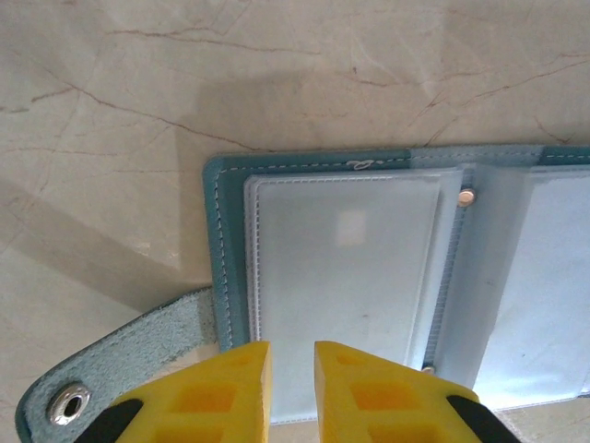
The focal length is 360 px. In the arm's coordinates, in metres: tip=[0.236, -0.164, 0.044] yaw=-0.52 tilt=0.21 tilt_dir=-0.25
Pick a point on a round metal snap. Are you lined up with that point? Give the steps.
Round metal snap: pixel (69, 402)
Going straight down, the gripper lands at: (279, 312)
Offset right in the image: about -0.054 m
Offset up in the image: about -0.004 m
Image right, in the arm's axes = (cos(yaw), sin(yaw)) = (cos(-0.52), sin(-0.52)) = (0.868, -0.497)
Image up, in the arm's axes = (-sin(yaw), cos(yaw)) = (0.497, 0.868)
Move = offset right * image right + offset up * image up = -0.054 * (0.868, -0.497) + (-0.004) * (0.497, 0.868) = (-0.049, 0.023) m
Target = tip + move = (0.236, -0.164) + (-0.049, 0.023) = (0.187, -0.141) m
Distance to move = sqrt((-0.049)^2 + 0.023^2) = 0.054 m
Lined up (within 0.02 m)? 0.054 >= 0.02, so no
